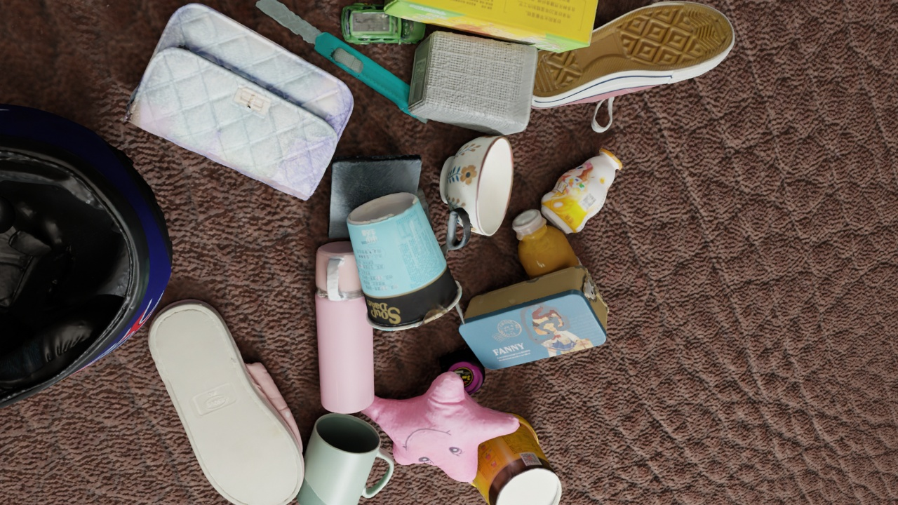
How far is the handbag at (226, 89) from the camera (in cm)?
64.2
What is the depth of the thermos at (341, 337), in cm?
74.6
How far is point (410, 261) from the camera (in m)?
0.633
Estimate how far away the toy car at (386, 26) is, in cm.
67.9
